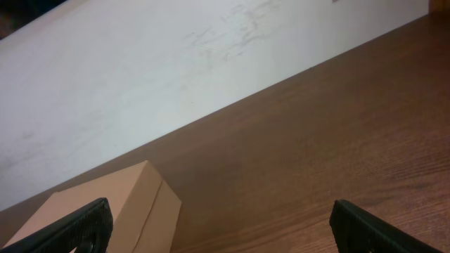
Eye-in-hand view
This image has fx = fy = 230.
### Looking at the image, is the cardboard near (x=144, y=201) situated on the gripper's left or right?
left

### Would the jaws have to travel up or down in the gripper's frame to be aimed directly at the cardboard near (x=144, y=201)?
You'd move down.

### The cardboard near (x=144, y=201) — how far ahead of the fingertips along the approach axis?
Something like 15.5 cm.

